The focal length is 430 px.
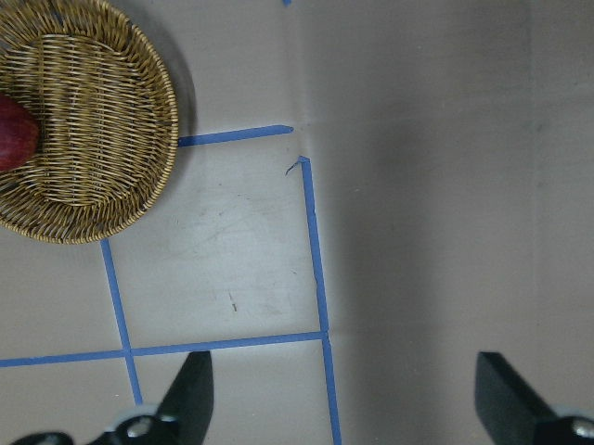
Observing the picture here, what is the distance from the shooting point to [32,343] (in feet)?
1.686

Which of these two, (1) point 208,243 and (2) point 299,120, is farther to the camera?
(1) point 208,243

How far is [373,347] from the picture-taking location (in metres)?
0.500

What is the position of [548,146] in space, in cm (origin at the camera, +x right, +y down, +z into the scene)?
(24.9, -7.8, 44.2)

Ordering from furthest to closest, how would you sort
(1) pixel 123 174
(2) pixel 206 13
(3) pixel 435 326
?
1. (3) pixel 435 326
2. (1) pixel 123 174
3. (2) pixel 206 13

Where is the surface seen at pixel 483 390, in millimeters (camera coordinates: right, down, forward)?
(53, 51, 130)

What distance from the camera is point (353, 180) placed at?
45.9cm

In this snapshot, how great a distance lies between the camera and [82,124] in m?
0.447

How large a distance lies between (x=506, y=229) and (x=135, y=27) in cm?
42.1

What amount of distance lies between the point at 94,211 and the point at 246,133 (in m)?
0.184

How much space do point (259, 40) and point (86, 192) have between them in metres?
0.243

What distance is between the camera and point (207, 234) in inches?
18.78

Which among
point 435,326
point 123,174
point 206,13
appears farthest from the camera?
point 435,326

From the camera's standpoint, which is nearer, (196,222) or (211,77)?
(211,77)

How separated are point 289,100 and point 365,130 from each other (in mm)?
84

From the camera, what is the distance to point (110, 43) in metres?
0.428

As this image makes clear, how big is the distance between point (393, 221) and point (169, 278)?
257 millimetres

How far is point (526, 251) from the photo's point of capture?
469 millimetres

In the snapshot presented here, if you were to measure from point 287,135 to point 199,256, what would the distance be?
0.165m

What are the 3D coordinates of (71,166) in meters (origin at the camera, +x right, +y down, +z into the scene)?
(-0.248, -0.059, 0.458)

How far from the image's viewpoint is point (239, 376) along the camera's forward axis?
514 mm

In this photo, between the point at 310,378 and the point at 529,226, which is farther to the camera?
the point at 310,378

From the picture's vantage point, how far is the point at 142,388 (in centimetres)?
52.3
